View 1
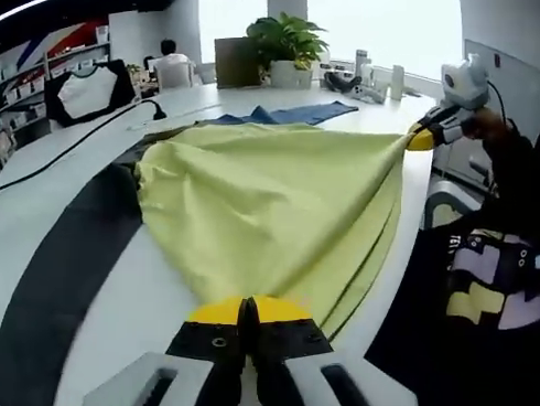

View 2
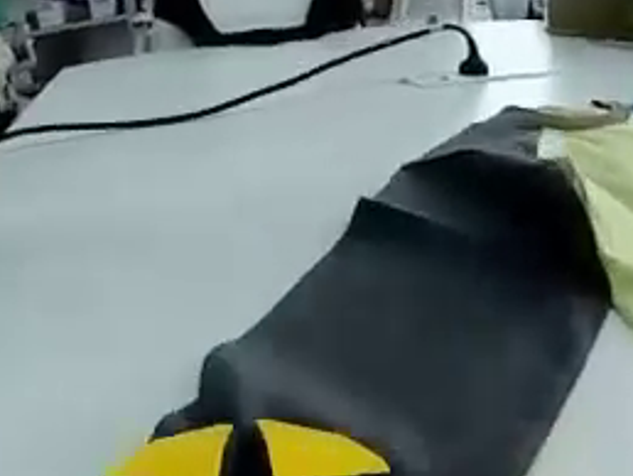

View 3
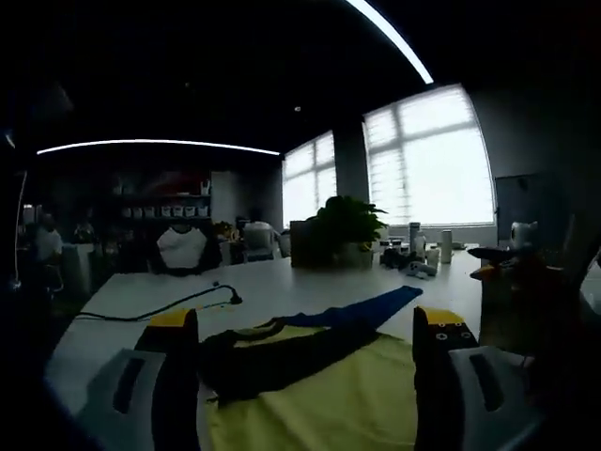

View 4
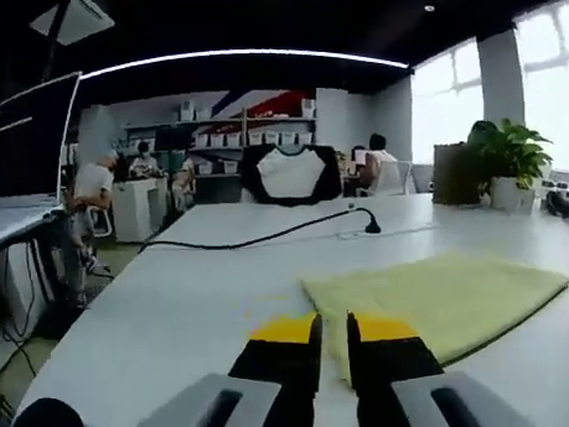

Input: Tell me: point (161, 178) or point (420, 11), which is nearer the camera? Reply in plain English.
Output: Should be point (420, 11).
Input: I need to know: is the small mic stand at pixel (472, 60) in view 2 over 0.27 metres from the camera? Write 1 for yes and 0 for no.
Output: 1
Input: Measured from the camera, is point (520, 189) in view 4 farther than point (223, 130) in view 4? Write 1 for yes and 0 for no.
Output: 0
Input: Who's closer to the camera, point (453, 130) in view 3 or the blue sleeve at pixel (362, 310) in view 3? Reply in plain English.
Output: Pretty sure it's the blue sleeve at pixel (362, 310) in view 3.
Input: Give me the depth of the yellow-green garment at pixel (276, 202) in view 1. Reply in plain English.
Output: I'd estimate 0.206 metres.
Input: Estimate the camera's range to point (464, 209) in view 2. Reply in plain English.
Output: Approximately 0.232 metres.
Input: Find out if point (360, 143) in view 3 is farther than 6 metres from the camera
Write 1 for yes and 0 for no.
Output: 0
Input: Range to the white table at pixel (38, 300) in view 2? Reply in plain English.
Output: About 0.207 metres from the camera.
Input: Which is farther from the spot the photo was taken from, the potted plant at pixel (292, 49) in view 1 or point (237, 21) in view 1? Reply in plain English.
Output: That's point (237, 21) in view 1.
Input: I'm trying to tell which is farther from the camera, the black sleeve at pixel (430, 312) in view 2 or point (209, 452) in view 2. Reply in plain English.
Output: The black sleeve at pixel (430, 312) in view 2, I'd say.
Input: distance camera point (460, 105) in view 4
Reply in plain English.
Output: It's 2.746 metres away.
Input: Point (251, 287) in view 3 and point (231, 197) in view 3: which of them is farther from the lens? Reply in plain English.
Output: I think point (231, 197) in view 3.
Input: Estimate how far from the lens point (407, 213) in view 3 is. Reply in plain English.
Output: Approximately 2.379 metres.
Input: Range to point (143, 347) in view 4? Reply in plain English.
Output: 0.218 metres, roughly.
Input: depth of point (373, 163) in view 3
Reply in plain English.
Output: Close to 2.741 metres.
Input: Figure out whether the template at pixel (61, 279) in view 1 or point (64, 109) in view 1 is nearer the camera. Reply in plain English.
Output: That would be the template at pixel (61, 279) in view 1.
